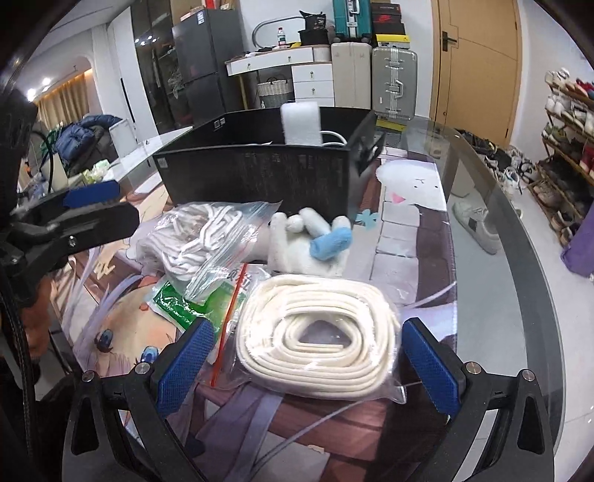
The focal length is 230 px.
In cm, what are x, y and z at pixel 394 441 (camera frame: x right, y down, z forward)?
(4.2, 8.9, 7.7)

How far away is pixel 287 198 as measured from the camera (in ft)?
0.473

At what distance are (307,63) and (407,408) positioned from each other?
206.4 centimetres

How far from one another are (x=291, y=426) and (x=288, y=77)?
221.0 centimetres

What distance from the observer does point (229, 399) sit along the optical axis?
97 mm

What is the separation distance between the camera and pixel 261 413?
92mm

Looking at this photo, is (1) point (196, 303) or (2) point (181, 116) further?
(2) point (181, 116)

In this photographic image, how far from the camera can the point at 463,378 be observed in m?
0.056

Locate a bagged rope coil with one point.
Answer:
[317,333]

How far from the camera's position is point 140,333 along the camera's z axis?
12.3 cm

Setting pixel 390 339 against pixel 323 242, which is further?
pixel 323 242

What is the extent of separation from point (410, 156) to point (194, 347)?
12.44 inches

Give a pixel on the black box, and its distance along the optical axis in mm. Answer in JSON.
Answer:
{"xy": [260, 174], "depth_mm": 136}

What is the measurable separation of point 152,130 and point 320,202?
346.1 centimetres

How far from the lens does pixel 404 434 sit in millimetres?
78

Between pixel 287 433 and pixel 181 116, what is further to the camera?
pixel 181 116

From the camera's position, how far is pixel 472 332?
514 millimetres

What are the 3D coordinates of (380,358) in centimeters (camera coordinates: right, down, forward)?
(3.1, 4.4, 8.8)

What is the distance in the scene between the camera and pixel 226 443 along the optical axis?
8.0cm
